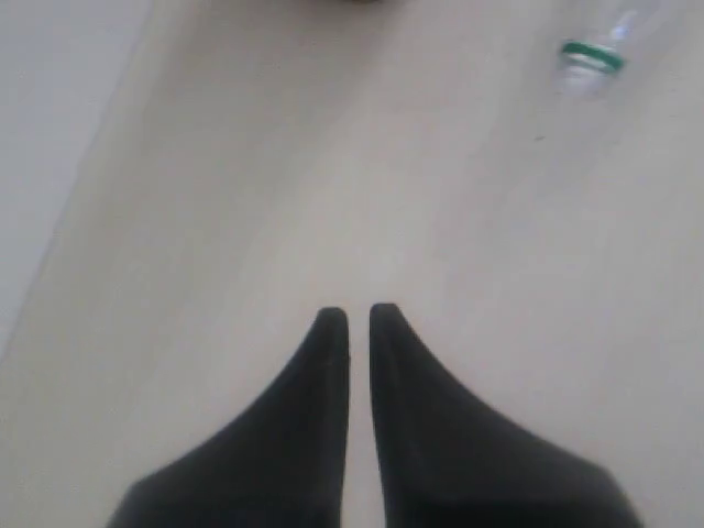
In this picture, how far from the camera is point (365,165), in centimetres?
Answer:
Depth: 39.3 cm.
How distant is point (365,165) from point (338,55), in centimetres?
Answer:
Roughly 9.7 cm.
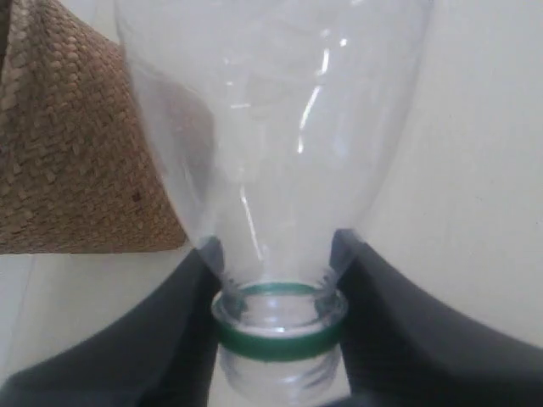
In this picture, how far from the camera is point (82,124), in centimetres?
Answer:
Depth: 31.9 cm.
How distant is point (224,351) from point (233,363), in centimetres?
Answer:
Roughly 0.4 cm.
